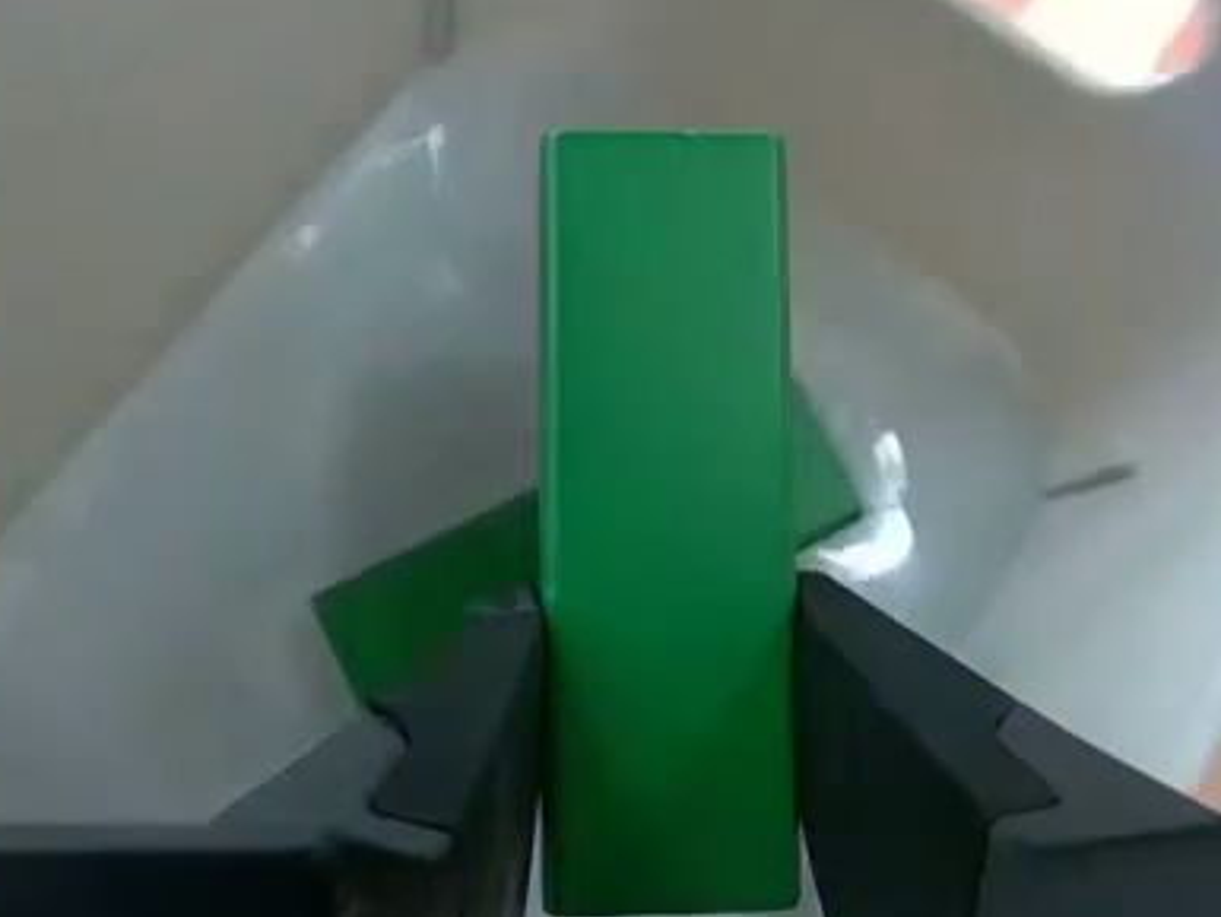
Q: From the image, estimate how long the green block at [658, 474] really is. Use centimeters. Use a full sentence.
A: At its longest, the green block at [658, 474] measures roughly 7.3cm.
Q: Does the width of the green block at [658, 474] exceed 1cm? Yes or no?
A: yes
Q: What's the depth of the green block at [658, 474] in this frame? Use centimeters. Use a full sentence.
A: The green block at [658, 474] is at a depth of 9.7cm.
